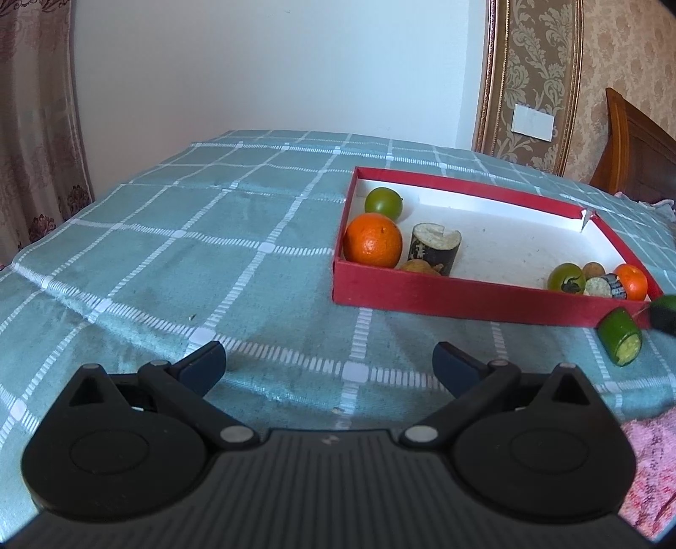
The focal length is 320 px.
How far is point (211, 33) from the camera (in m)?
0.626
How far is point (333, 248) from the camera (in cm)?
25.6
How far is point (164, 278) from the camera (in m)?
0.211
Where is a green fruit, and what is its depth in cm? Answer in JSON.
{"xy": [383, 201], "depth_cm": 27.1}
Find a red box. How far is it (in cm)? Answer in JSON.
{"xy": [527, 216], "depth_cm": 31.9}
